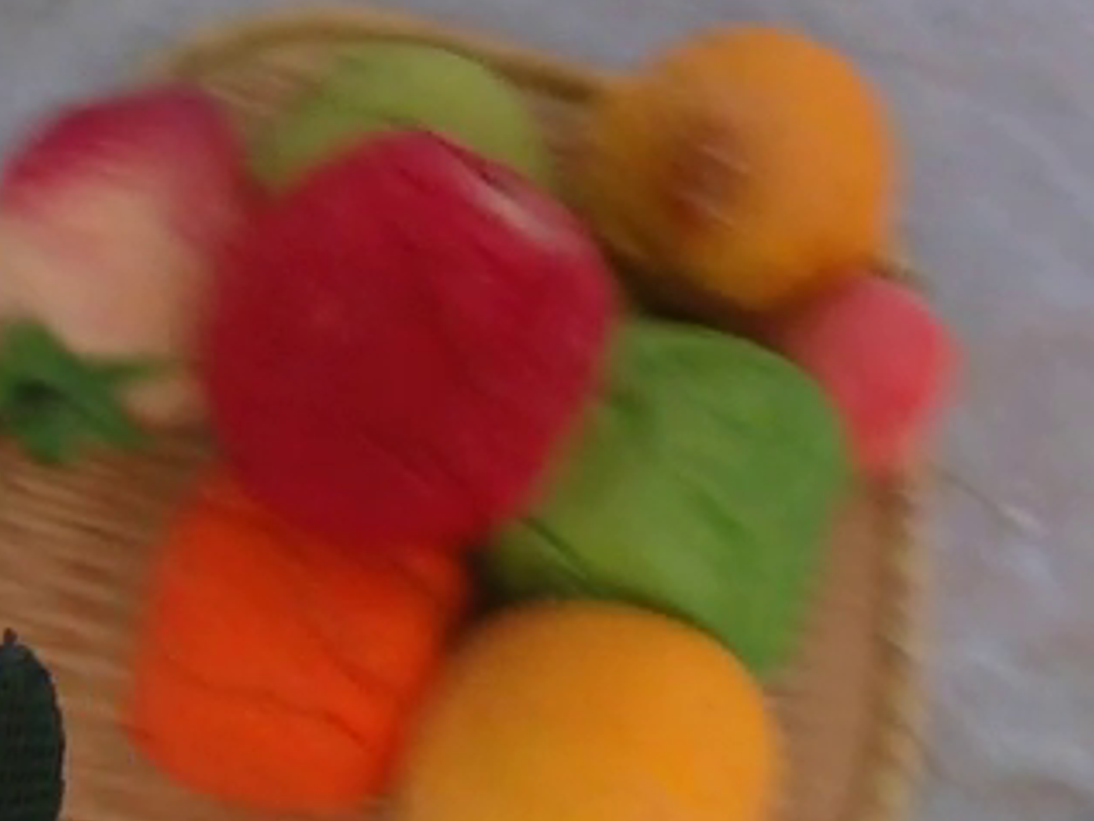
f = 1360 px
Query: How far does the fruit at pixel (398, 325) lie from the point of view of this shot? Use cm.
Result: ~19.4 centimeters
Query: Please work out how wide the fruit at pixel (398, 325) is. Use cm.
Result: ~5.9 centimeters
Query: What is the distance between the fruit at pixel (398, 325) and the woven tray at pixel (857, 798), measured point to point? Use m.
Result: ~0.151 meters
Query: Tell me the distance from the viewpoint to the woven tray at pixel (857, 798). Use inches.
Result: ~10.8 inches
